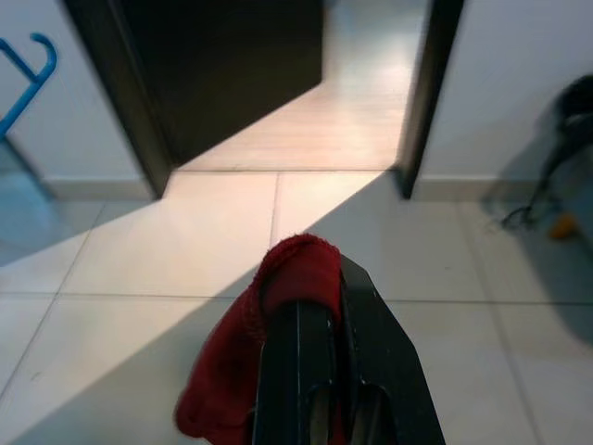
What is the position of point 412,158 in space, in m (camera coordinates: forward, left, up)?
(1.085, -0.333, 0.175)

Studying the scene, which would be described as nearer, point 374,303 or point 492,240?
point 374,303

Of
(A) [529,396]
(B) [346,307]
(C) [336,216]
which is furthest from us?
(C) [336,216]

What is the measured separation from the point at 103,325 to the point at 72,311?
10.4 centimetres

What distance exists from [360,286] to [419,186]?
1.11 meters

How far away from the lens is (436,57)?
86.9 centimetres

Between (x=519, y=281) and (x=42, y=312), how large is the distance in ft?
4.08

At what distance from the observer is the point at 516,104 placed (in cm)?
91.3

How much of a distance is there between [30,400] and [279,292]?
1058mm

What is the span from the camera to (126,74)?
971 mm

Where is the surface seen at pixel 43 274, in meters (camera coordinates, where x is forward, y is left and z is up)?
(1.053, 0.716, -0.158)

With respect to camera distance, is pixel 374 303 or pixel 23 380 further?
pixel 23 380

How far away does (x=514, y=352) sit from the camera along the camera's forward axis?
0.86m

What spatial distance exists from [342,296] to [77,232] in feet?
4.17

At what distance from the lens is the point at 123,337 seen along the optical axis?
925 millimetres

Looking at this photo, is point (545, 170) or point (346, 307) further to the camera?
point (545, 170)

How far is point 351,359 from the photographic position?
0.216ft

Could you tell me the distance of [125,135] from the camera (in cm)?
104.3

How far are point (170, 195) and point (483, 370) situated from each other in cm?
100.6

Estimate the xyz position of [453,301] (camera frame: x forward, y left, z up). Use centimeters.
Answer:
(93.0, -38.6, -20.5)

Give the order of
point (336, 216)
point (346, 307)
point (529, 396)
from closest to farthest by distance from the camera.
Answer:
point (346, 307) → point (529, 396) → point (336, 216)

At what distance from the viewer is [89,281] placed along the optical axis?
1030 millimetres

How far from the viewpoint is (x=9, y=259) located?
109.3 centimetres
